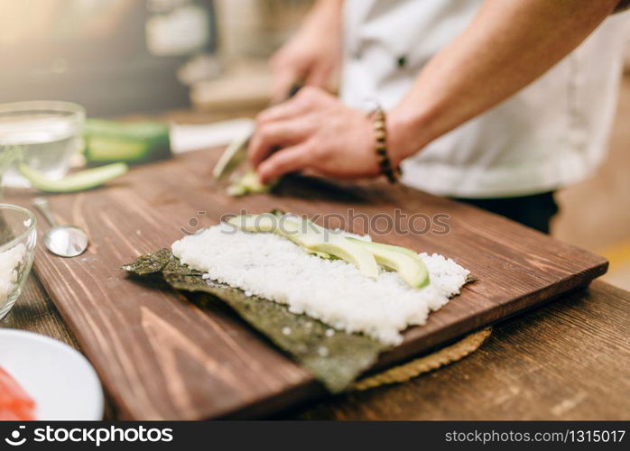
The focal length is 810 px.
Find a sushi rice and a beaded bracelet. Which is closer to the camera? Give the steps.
Sushi rice: at (319, 281), depth ≈ 52.9 cm
Beaded bracelet: at (384, 146), depth ≈ 72.3 cm
Compare the depths: 52.9 < 72.3
Answer: sushi rice
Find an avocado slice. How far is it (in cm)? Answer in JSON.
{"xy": [309, 238], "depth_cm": 58.7}
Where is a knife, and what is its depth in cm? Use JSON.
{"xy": [241, 146], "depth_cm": 84.3}
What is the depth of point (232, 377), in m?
0.466
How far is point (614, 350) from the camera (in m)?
0.520
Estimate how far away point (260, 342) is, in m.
0.495
